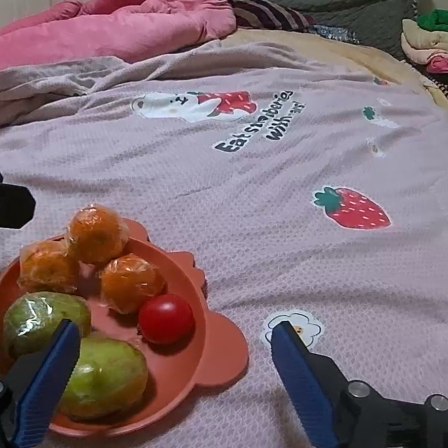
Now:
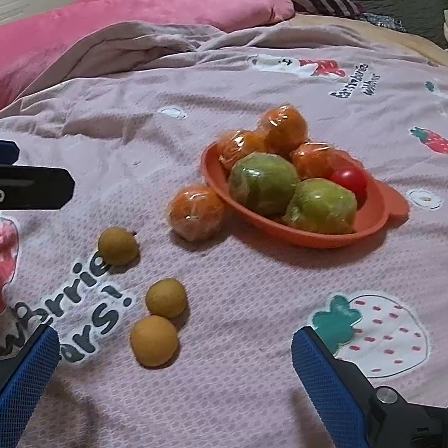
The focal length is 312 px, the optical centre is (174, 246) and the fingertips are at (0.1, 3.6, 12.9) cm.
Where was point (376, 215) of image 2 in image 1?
[184, 380]
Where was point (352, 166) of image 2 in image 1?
[179, 292]
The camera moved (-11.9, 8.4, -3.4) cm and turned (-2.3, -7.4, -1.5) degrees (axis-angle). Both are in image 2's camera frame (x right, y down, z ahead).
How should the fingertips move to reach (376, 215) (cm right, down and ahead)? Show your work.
In image 1: (184, 380)
Lens distortion: too large to triangulate
Estimated depth ≈ 18.3 cm
Right of the camera ≈ 14.1 cm
Down from the camera ≈ -2.1 cm
Offset = (right, down, depth) - fingertips = (14.1, -2.1, 18.3) - (0.1, 3.6, 12.9) = (14.0, -5.7, 5.4) cm
Would the fingertips close on that exact spot? no
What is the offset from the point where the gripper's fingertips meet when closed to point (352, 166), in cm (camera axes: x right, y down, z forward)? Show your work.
In image 1: (179, 292)
Lens distortion: too large to triangulate
Estimated depth ≈ 22.0 cm
Right of the camera ≈ 14.7 cm
Down from the camera ≈ -6.5 cm
Offset = (right, down, depth) - fingertips = (14.7, -6.5, 22.0) - (0.1, 3.6, 12.9) = (14.6, -10.1, 9.1) cm
Would the fingertips close on that exact spot? no
